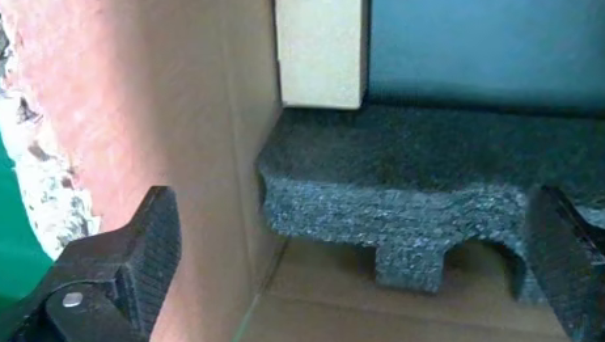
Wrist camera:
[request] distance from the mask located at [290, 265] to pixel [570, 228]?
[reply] Not in the image.
[request] Give the 3D distance separating pixel [235, 262] and the foam block located at [510, 189].
[reply] About 0.151 metres.
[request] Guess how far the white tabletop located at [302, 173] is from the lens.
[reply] Can't see any white tabletop.
